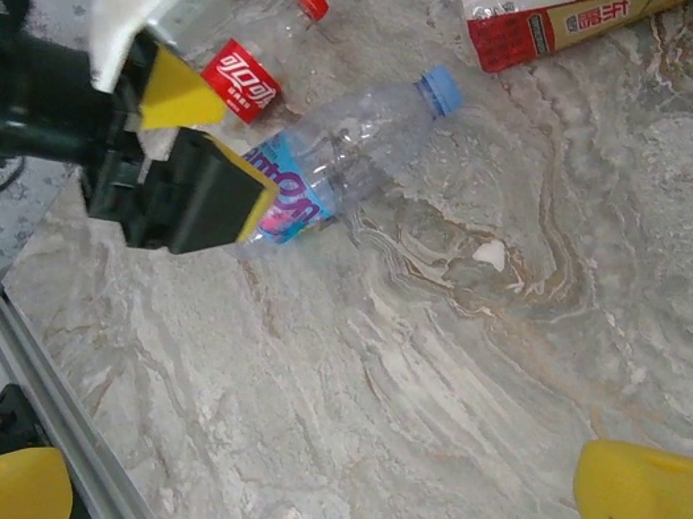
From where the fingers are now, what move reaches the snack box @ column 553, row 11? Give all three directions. Right 14.2 cm, up 8.4 cm, forward 27.4 cm
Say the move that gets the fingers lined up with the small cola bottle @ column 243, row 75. Left 6.3 cm, up 3.8 cm
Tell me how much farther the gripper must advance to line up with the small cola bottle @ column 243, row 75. Around 40.2 cm
